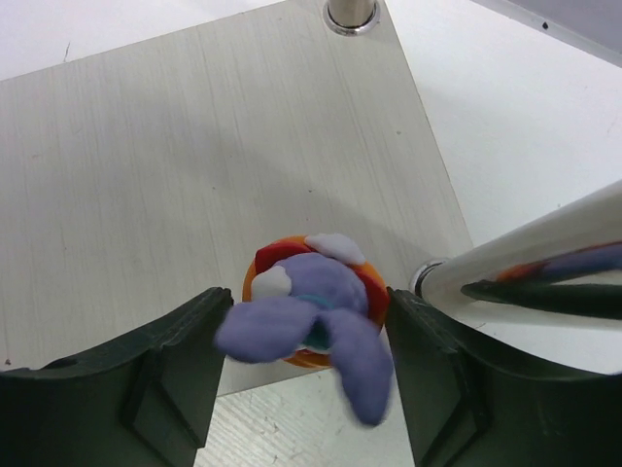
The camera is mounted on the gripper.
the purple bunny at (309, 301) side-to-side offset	0.3 centimetres right
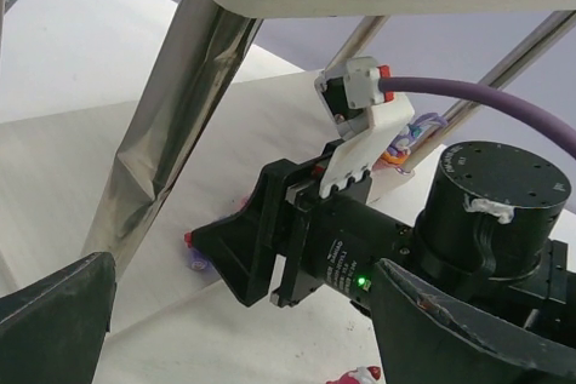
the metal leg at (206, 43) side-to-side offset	1.0 centimetres left
